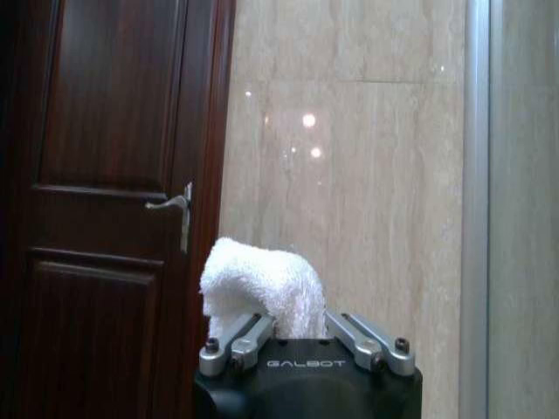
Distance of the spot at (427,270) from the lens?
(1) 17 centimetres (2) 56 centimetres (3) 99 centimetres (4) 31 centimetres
2
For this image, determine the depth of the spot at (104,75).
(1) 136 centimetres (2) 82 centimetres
2
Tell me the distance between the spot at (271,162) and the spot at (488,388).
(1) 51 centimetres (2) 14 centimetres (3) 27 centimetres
1
